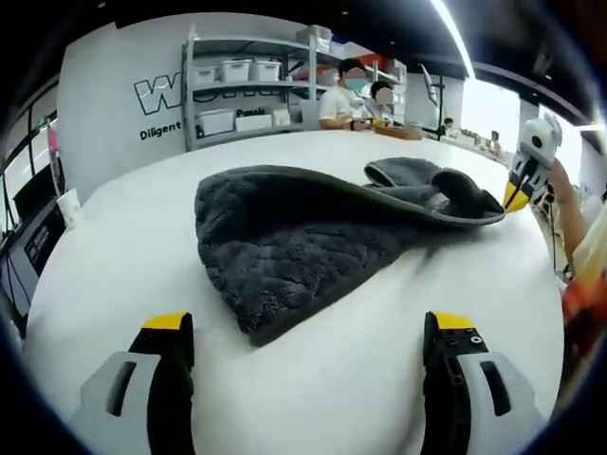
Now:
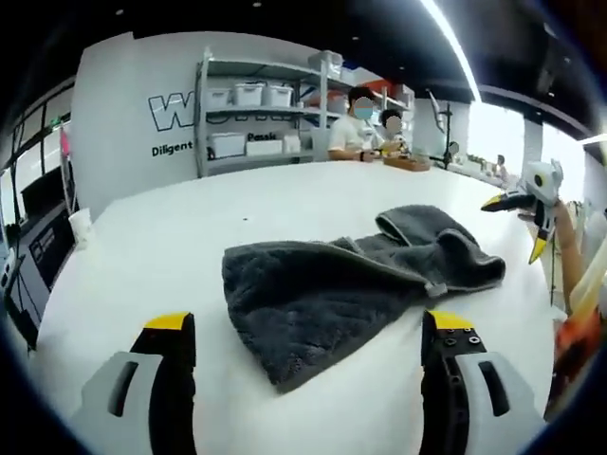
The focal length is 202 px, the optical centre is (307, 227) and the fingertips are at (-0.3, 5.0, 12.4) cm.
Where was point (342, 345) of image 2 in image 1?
[328, 285]
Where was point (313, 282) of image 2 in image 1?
[293, 213]
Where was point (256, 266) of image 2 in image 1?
[228, 191]
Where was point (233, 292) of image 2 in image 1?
[204, 223]
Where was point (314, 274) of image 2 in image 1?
[294, 203]
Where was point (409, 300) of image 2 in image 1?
[404, 242]
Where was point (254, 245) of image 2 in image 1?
[227, 172]
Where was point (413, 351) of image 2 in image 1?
[413, 305]
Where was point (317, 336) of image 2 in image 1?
[296, 271]
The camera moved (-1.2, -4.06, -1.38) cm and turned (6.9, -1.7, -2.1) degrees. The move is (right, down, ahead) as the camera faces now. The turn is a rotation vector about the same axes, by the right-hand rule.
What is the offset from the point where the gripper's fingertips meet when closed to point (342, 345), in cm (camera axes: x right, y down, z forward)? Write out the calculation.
In image 1: (328, 285)
Lens distortion: too large to triangulate
Depth by eye ≈ 14.5 cm
Right of the camera ≈ 2.9 cm
Down from the camera ≈ 9.8 cm
From the fingertips = (right, down, depth) - fingertips = (2.9, 9.8, 14.5) - (-0.3, 5.0, 12.4) = (3.2, 4.8, 2.1) cm
If I closed now, would that point be between the fingertips? no
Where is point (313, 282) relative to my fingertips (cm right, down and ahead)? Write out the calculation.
In image 1: (293, 213)
Lens distortion: small
With the camera's turn undone = (293, 213) rotated by (-6.9, 1.7, 2.1) degrees = (299, 237)
Shift in y = 237 - 282 = -45 px
Pixels from centre = 237 - 227 = 10 px
Depth = (focal length * move down - pixels from centre * move ahead) / shift = (202 * (-4.06) - 10 * (-1.38)) / (-45) = (-820.12 - (-13.8)) / (-45) = -806.32 / (-45) = 17.9 cm
Right of the camera = (x - centre x) * depth / focal length = (313 - 307) * 17.9 / 202 = 0.5 cm
Down from the camera = (y - centre y) * depth / focal length = (282 - 227) * 17.9 / 202 = 4.9 cm
From the fingertips = (right, down, depth) - fingertips = (0.5, 4.9, 17.9) - (-0.3, 5.0, 12.4) = (0.8, -0.1, 5.5) cm
If I closed now, would that point be between the fingertips? no
